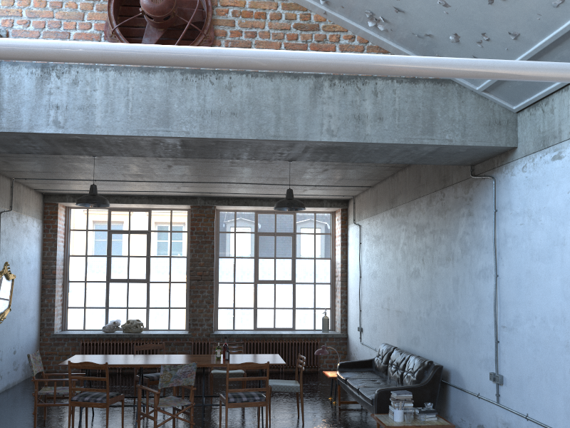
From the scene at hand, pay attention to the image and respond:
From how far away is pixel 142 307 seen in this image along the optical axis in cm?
1472

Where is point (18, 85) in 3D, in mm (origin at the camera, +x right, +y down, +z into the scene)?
(-2491, -1193, 5918)

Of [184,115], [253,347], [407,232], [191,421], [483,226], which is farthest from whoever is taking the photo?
[253,347]

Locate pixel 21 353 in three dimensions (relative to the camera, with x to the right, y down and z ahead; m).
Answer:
(-5.22, 2.75, 12.35)

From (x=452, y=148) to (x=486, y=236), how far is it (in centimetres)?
122

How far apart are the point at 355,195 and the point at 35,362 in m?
7.52

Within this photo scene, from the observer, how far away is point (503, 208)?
21.9 feet

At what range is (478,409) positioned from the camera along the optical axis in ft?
23.5

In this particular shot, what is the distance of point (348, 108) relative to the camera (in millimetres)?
6239

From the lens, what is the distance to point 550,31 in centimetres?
494

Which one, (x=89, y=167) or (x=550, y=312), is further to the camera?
(x=89, y=167)

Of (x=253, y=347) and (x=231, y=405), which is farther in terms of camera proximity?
(x=253, y=347)

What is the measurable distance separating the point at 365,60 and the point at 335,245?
12.3 m

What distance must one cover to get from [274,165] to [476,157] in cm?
400

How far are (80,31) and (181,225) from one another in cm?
911

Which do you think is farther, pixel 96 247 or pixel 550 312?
pixel 96 247

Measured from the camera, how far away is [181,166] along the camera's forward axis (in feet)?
34.0

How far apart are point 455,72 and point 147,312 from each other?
501 inches

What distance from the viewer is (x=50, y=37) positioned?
20.0 ft

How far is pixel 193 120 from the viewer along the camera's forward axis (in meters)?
6.06

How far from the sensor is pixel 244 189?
42.7 feet

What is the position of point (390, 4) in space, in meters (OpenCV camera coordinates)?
(0.93, -1.84, 5.65)

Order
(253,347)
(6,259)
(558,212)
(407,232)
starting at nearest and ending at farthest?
(558,212) < (407,232) < (6,259) < (253,347)
